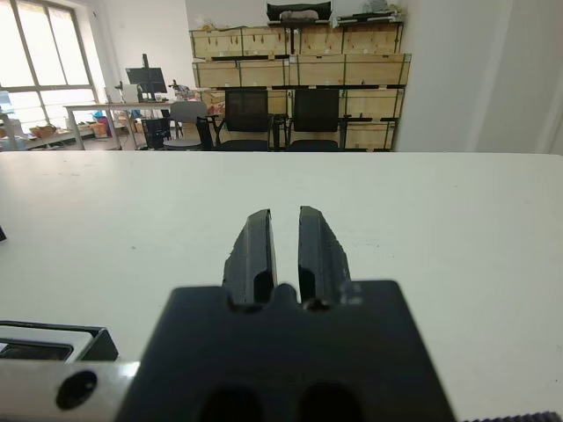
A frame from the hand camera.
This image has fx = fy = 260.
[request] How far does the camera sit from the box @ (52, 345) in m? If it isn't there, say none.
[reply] 0.12 m
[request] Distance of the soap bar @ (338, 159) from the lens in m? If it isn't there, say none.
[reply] none
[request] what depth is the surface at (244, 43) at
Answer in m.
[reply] 2.57 m
